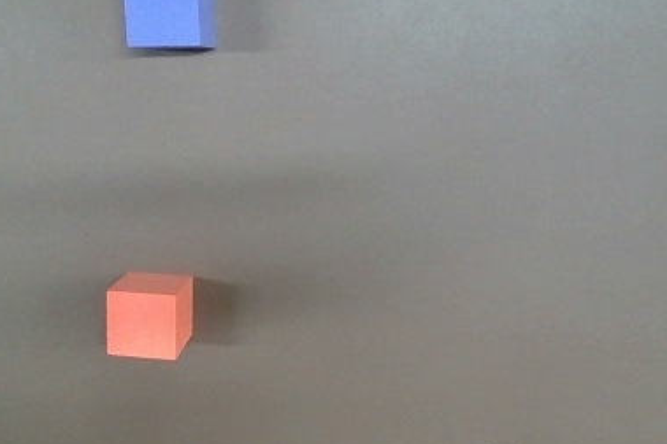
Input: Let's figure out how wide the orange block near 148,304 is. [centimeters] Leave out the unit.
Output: 7.3
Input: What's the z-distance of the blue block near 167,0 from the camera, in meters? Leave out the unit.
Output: 0.528
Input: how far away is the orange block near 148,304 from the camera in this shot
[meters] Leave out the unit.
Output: 0.593
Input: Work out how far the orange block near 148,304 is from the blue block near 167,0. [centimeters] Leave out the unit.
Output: 25.5
